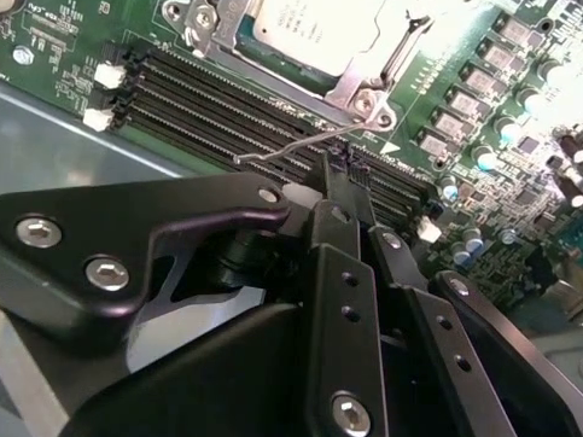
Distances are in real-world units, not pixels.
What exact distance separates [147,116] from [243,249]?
12.2cm

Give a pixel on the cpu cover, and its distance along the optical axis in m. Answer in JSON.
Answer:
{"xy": [213, 12], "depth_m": 0.175}

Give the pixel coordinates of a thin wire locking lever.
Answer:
[291,146]

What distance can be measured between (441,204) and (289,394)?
14.9 centimetres

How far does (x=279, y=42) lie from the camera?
17.8cm

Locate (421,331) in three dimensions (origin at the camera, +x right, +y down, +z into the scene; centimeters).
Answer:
(2.5, 2.1, 9.0)

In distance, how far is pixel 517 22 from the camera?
166mm

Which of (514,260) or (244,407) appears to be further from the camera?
(514,260)

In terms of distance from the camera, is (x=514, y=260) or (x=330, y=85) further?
(x=514, y=260)

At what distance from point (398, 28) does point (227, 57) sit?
0.07 meters

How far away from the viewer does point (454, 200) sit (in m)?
0.21

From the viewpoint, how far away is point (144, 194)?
9.1 centimetres

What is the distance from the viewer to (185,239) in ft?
0.30

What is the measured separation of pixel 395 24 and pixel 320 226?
98 millimetres

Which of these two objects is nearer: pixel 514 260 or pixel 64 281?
pixel 64 281

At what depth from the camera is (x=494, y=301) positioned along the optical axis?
249 mm

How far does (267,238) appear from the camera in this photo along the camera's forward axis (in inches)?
4.27

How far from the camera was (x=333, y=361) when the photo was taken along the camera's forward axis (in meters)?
0.07

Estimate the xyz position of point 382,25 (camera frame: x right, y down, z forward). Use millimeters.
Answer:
(33, -70, 171)
